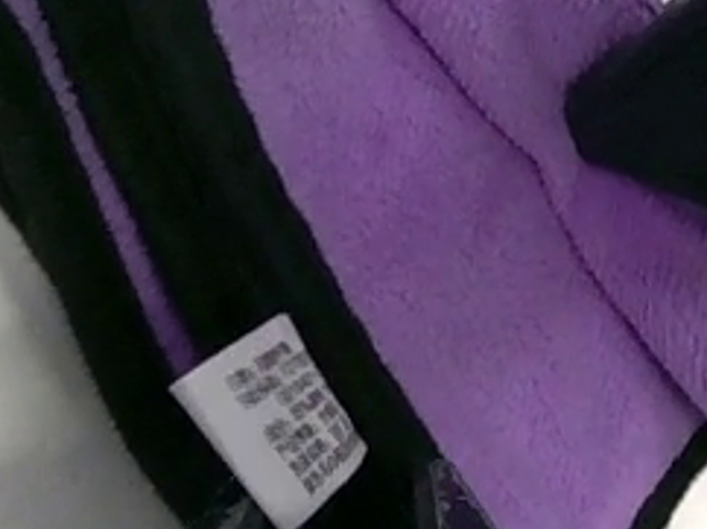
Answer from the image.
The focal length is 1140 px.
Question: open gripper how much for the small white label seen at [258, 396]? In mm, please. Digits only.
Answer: 24

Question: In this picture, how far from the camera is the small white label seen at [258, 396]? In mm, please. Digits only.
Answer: 143

